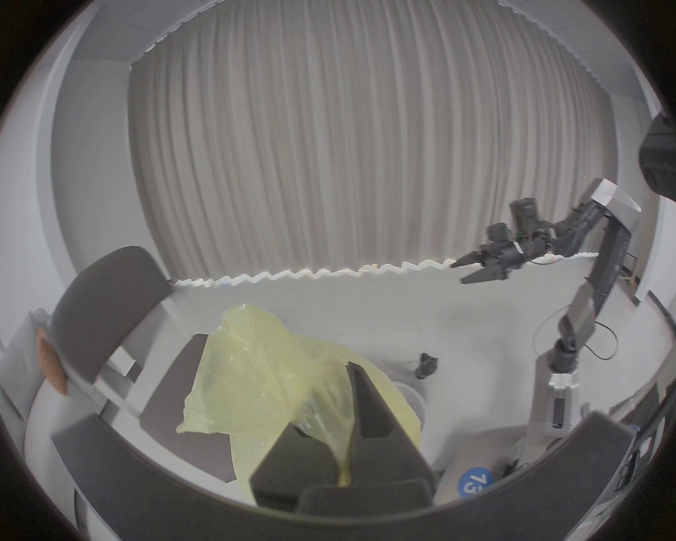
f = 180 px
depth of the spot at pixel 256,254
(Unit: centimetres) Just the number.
159
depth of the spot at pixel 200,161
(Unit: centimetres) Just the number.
116
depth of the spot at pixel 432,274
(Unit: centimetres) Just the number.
144
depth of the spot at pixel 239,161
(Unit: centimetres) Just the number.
117
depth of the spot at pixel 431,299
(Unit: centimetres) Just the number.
118
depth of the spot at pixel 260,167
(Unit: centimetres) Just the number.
123
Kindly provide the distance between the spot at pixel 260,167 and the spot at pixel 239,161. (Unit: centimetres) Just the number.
18
